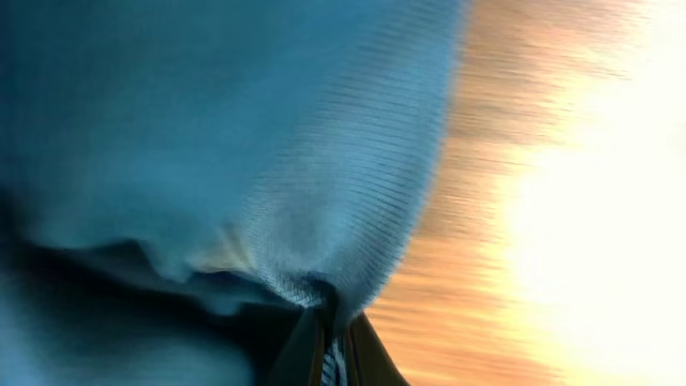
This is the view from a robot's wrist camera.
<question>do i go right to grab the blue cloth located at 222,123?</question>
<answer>No.</answer>
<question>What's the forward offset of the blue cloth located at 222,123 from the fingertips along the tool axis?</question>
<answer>1.8 inches.</answer>
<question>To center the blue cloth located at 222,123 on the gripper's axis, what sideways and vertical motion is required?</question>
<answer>1.6 inches left; 1.7 inches up.</answer>
